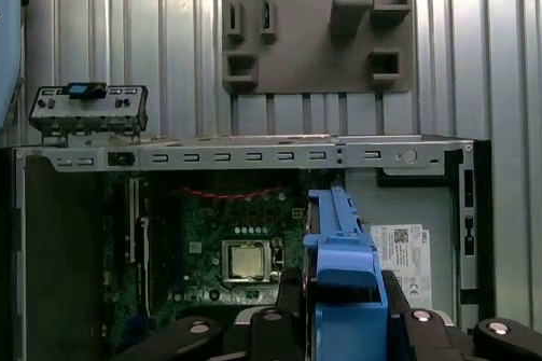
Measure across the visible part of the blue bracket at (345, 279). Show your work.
Real size ~ 2.1 cm
Edges: (316, 283), (382, 276)
Apparent size = sqrt((382 - 316)**2 + (283 - 276)**2) = 66 px
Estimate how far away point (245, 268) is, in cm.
44.4
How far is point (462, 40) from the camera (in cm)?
46.9
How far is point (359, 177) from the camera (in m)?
0.310
